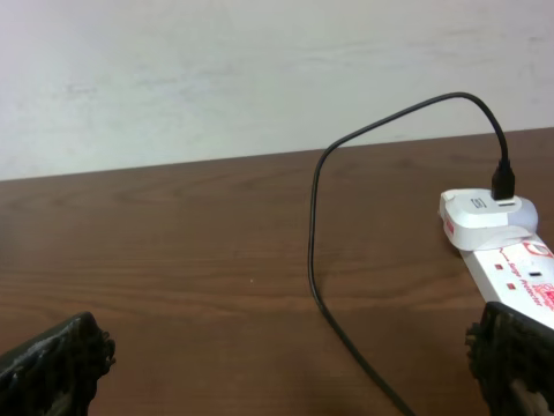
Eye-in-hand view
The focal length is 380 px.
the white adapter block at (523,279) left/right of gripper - Right
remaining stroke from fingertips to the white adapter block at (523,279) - 166 mm
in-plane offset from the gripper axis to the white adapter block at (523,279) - 186 mm right; 98 mm down
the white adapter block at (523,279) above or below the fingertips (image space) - Above
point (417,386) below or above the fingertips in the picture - Below
